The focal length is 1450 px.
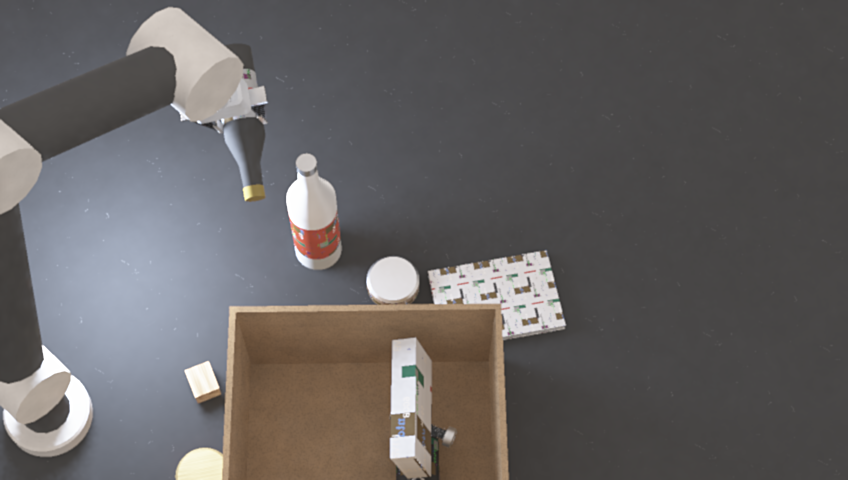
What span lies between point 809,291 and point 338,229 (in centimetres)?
78.2

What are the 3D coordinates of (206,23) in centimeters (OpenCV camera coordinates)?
(-39.2, -39.0, 260.5)

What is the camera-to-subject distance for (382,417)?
89.91 inches

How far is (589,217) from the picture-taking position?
244.0 centimetres

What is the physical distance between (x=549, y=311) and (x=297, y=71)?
633mm

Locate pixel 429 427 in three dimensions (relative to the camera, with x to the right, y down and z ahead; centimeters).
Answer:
(0.8, 28.1, 216.6)

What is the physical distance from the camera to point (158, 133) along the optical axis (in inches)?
98.69

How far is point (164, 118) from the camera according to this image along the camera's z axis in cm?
252.0

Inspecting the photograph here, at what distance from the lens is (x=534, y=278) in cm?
237.5

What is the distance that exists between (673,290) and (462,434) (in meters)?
0.430

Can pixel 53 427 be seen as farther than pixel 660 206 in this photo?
No

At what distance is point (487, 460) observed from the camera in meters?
2.254

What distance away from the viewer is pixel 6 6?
261.9 centimetres

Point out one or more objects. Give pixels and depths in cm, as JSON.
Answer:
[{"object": "bottle", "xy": [314, 216], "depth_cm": 222.5}, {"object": "block", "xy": [203, 382], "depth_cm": 228.0}]

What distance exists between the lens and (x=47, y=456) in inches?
88.68

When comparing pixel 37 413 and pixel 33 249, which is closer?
pixel 37 413

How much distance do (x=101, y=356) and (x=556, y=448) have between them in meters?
0.743

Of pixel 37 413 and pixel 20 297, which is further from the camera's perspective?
pixel 37 413
